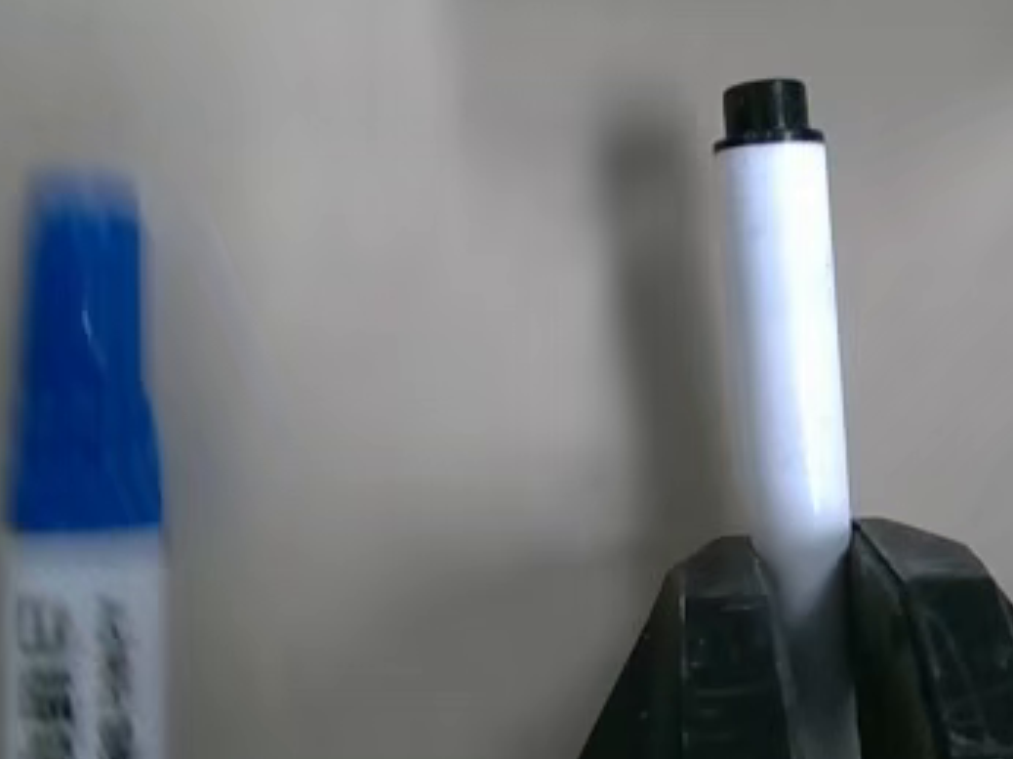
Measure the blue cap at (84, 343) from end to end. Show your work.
Physical size ≈ 3.3 cm
Edges: (84, 171), (84, 531)
Size in pixels = 531 − 171 = 360 px
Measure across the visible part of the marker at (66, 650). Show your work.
Physical size ≈ 1.4 cm
Edges: (1, 650), (162, 650)
Size in pixels = 162 − 1 = 161 px
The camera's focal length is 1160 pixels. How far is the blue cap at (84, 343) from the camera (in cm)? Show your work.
Distance = focal length × physical size / size in pixels = 1160 × 3.3 / 360 = 10.6 cm
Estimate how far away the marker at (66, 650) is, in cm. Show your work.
Distance = focal length × physical size / size in pixels = 1160 × 1.4 / 161 = 10.1 cm
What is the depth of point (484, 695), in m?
0.110
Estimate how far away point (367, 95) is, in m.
0.108
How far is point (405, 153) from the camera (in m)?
0.109
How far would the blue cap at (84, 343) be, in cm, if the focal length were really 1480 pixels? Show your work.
Distance = focal length × physical size / size in pixels = 1480 × 3.3 / 360 = 13.6 cm
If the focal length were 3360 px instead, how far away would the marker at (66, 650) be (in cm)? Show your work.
Distance = focal length × physical size / size in pixels = 3360 × 1.4 / 161 = 29.2 cm
